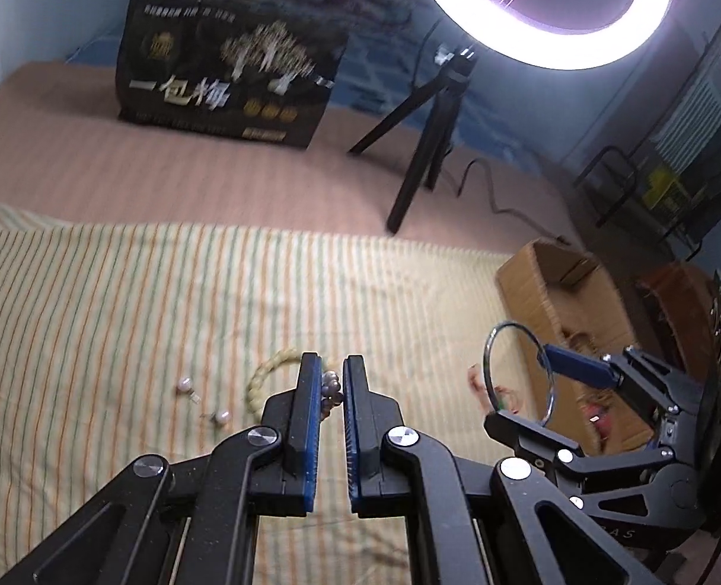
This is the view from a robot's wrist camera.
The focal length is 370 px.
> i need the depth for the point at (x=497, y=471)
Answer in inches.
That's 2.7 inches.
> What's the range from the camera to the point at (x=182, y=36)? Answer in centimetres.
About 26.2 centimetres.
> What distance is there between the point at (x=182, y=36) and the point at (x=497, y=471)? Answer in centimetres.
About 40.3 centimetres, straight-line.
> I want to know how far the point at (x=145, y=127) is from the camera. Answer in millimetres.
321 millimetres, roughly.
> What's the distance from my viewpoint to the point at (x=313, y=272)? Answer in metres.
Roughly 0.304 metres from the viewpoint.
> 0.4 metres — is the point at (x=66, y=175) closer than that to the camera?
Yes
